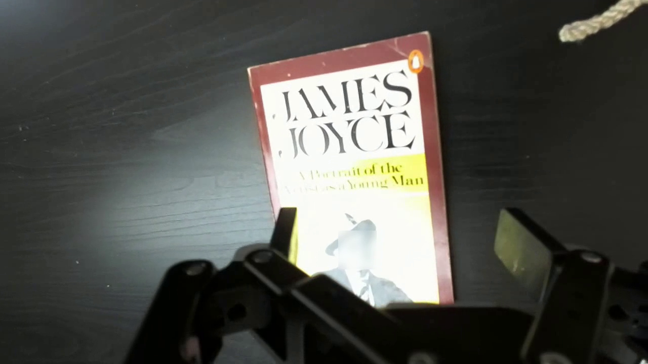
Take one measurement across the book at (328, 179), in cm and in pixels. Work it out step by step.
Real span ≈ 10.9 cm
Edge pixels: (268, 187), (441, 166)
Span in the image = √((441 − 268)² + (187 − 166)²) = 174 px
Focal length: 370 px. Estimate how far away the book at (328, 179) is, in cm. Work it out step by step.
Depth = focal length × real span / span in the image = 370 × 10.9 / 174 = 23.2 cm
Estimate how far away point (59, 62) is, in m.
0.276
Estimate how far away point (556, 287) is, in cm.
9.4
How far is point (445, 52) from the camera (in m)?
0.201
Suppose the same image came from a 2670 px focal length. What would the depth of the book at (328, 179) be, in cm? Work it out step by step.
Depth = focal length × real span / span in the image = 2670 × 10.9 / 174 = 167.3 cm
